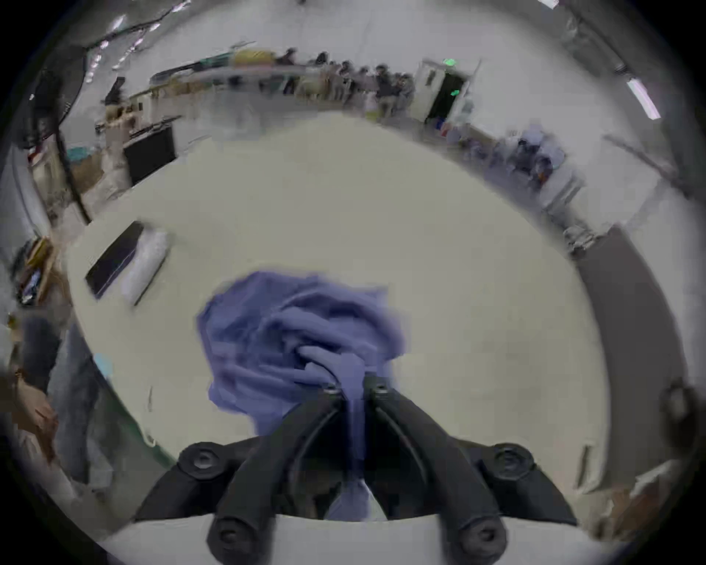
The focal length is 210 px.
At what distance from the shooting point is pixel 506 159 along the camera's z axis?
158.95 inches

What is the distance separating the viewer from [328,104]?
10.811 ft

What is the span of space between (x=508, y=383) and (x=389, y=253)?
367 mm

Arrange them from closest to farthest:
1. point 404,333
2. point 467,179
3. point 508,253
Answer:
point 404,333 < point 508,253 < point 467,179

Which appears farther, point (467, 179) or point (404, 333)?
point (467, 179)

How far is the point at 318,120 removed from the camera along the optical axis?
0.79 metres

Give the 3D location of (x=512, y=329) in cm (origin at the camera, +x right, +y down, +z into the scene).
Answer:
(38.2, 11.0, 40.1)

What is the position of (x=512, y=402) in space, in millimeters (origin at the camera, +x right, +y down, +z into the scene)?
(321, 241, 295)

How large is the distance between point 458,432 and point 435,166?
3.326ft

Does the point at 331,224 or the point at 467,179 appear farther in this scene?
the point at 467,179

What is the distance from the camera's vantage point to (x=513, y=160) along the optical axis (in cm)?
446.3

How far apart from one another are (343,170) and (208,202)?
0.36m

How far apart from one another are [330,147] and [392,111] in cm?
466.9

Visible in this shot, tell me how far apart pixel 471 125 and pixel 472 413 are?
6888mm

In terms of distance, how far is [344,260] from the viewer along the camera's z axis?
1.163 ft

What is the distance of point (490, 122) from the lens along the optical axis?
3.90 meters

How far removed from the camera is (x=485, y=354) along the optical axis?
339 mm

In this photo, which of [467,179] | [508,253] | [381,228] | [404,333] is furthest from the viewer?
[467,179]

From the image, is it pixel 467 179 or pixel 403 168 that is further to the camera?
pixel 467 179

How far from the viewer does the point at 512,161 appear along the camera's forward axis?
4.50 meters

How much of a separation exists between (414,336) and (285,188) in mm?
396

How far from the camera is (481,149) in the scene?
4.22m

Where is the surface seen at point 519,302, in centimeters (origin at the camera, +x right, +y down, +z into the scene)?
(46.9, 5.4, 47.0)
